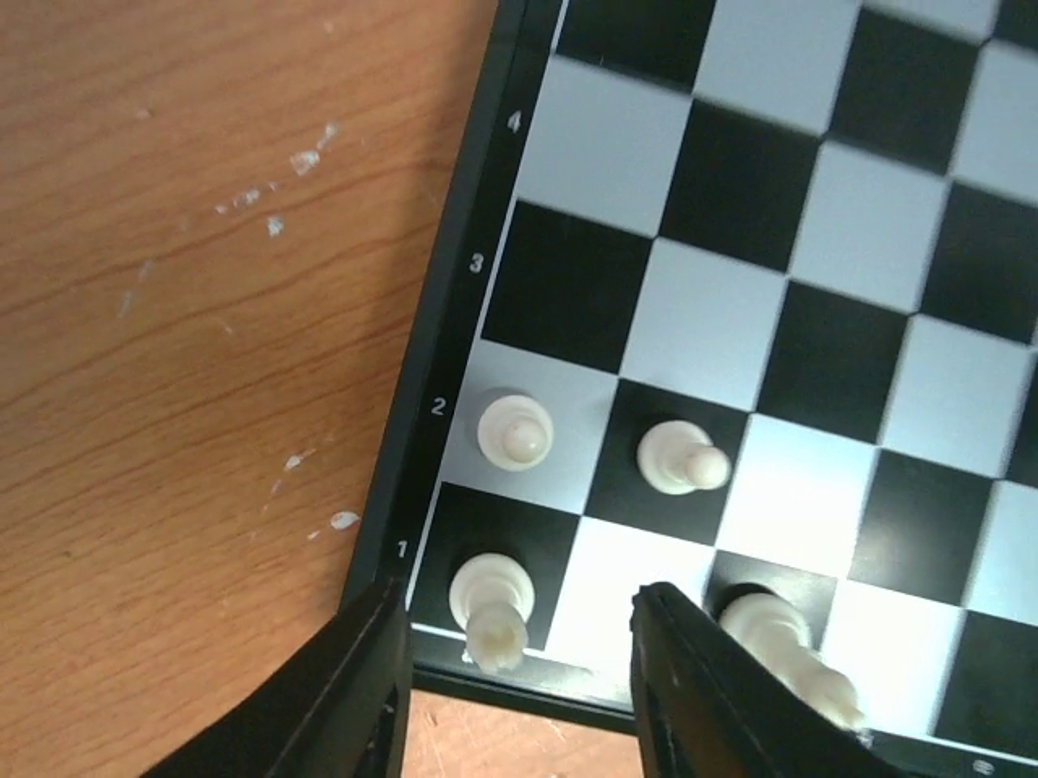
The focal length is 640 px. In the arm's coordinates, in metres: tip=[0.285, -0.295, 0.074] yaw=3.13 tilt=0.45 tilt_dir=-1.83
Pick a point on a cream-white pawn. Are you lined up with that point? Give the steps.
Cream-white pawn: at (678, 457)
Where the gripper would land: (500, 554)
Gap right in the picture ≈ 0.036 m
Gap up in the picture ≈ 0.021 m
Picture right, in the arm's axes = (cos(yaw), sin(yaw)) = (cos(3.13), sin(3.13)) = (-1.000, 0.012)
Picture up, in the arm's axes = (-sin(yaw), cos(yaw)) = (-0.012, -1.000)
Move = gap right × picture right + gap up × picture up = 0.036 × (-1.000, 0.012) + 0.021 × (-0.012, -1.000) = (-0.036, -0.021) m
Target = tip + move = (0.285, -0.295) + (-0.036, -0.021) = (0.249, -0.316) m
Distance to move = √((-0.036)² + (-0.021)²) = 0.042 m
Lined up (within 0.02 m)? 0.042 ≥ 0.02, so no
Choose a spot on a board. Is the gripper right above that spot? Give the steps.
Board: at (743, 219)
Where the gripper would land: (500, 554)
Gap right in the picture ≈ 0.055 m
Gap up in the picture ≈ 0.074 m
Picture right, in the arm's axes = (cos(yaw), sin(yaw)) = (cos(3.13), sin(3.13)) = (-1.000, 0.012)
Picture up, in the arm's axes = (-sin(yaw), cos(yaw)) = (-0.012, -1.000)
Move = gap right × picture right + gap up × picture up = 0.055 × (-1.000, 0.012) + 0.074 × (-0.012, -1.000) = (-0.056, -0.073) m
Target = tip + move = (0.285, -0.295) + (-0.056, -0.073) = (0.229, -0.368) m
Distance to move = √((-0.056)² + (-0.073)²) = 0.092 m
Lined up (within 0.02 m)? 0.092 ≥ 0.02, so no
